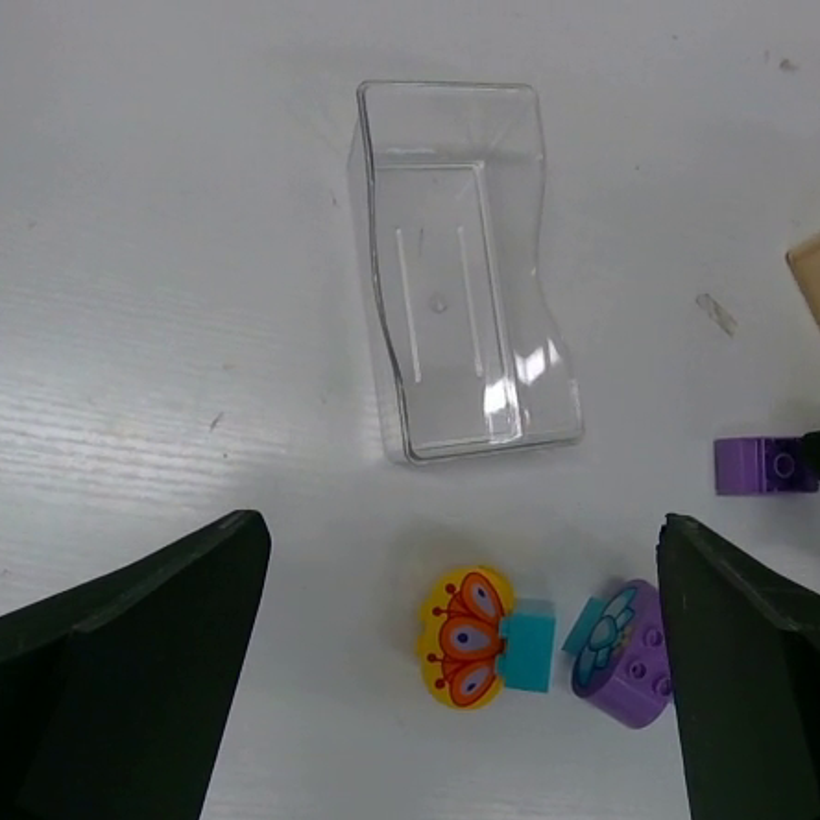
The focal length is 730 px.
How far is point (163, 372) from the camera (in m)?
0.326
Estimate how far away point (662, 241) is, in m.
0.407
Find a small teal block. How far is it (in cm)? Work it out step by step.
Position in the image: (527, 628)
Edge pixels: (507, 643), (553, 647)
Apparent size = √((553 - 507)² + (647 - 643)²) = 46 px
True size ≈ 1.9 cm
Distance from the camera = focal length × true size / apparent size = 730 × 1.9 / 46 = 30.2 cm
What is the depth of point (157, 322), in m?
0.326
